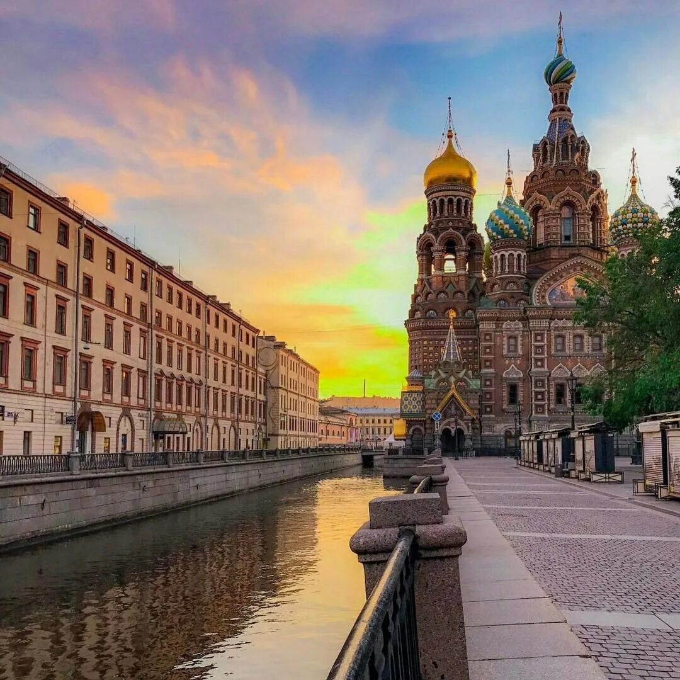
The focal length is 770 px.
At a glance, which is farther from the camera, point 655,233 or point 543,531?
point 655,233

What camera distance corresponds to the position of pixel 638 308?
39.6 meters

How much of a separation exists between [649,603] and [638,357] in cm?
3629

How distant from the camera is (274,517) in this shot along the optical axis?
35906 mm

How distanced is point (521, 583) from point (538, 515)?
9.63 m

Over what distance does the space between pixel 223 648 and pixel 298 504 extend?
2834 centimetres

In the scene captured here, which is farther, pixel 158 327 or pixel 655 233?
pixel 158 327

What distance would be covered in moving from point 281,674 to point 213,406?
52.5m

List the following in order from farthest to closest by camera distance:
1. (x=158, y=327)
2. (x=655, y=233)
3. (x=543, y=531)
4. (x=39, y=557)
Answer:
(x=158, y=327) > (x=655, y=233) > (x=39, y=557) > (x=543, y=531)

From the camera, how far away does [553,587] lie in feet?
32.7

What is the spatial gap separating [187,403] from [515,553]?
4742 cm

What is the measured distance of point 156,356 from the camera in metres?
51.8

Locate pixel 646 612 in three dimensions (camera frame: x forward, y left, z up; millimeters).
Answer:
(8516, -3385, -3010)

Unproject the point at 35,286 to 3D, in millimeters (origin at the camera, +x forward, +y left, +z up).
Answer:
(36594, 14428, 2551)

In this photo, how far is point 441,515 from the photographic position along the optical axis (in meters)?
5.98

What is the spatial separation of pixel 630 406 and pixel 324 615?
27.3 metres

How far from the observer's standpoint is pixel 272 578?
21000mm

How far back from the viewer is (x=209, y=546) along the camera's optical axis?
26531 mm

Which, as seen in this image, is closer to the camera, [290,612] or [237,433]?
[290,612]

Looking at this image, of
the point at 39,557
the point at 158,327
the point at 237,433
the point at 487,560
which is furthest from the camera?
the point at 237,433

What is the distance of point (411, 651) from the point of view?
202 inches

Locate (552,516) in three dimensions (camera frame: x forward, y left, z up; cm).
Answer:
(1859, -512, -425)

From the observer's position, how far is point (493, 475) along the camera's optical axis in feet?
125
